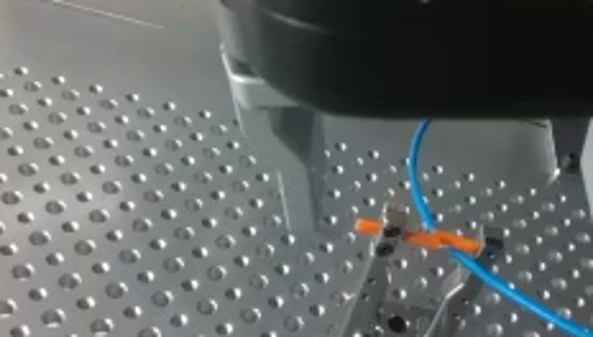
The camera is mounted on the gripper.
camera range to pixel <42, 42>: 19 in.
pixel <154, 164> to pixel <550, 274> dist: 9 in.
pixel <146, 238> vs pixel <98, 42> farther: Pixel <98, 42>.
pixel <550, 274> camera depth: 16 in.
